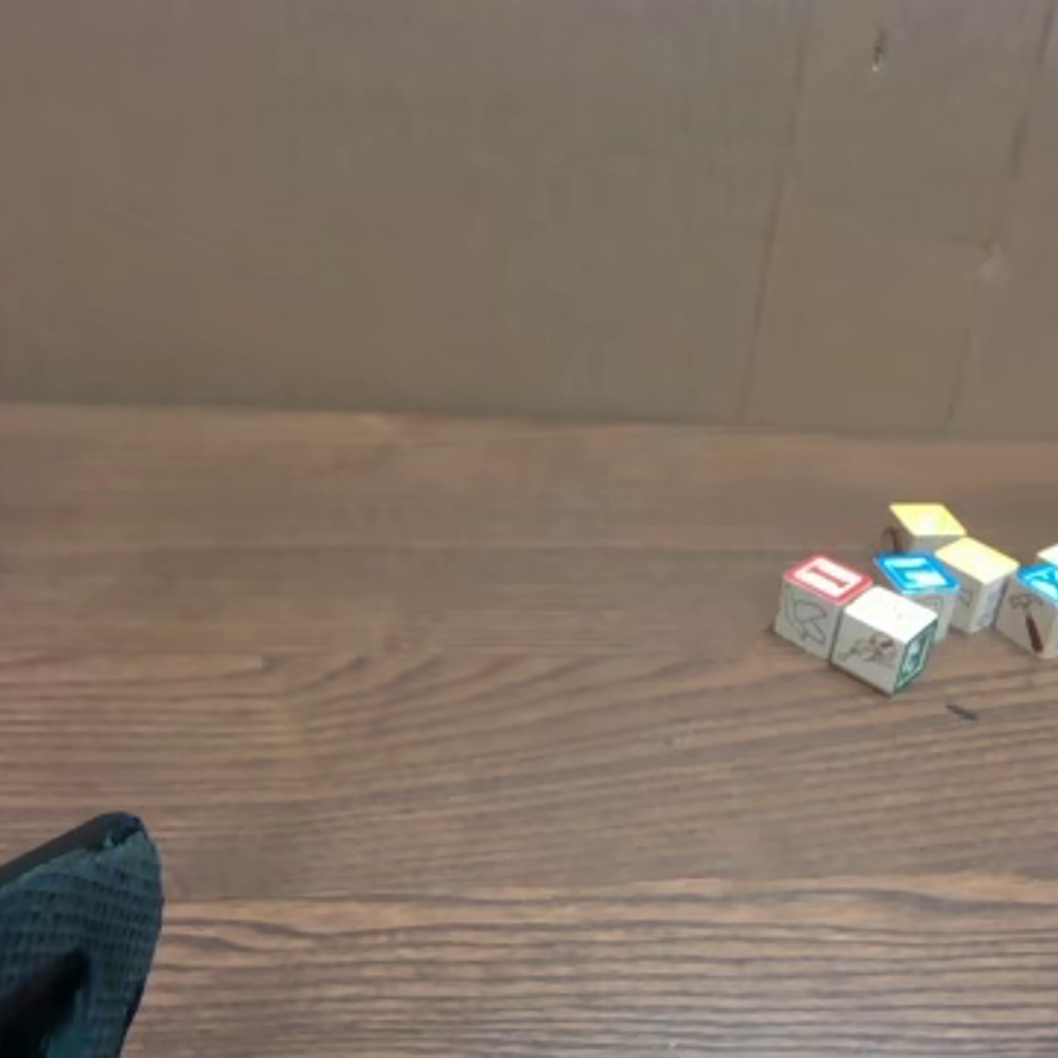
- Which half of the frame is the better place to drop a tool that must not touch the pale block seen at 883,645, left or right? Format: JSON
- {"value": "left"}
- A box must be placed so both the dog block seen at 1044,618 and the pale block seen at 883,645 are to its left in the image. Which one should it sit just beside, the pale block seen at 883,645 or the dog block seen at 1044,618? Format: JSON
- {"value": "the dog block"}
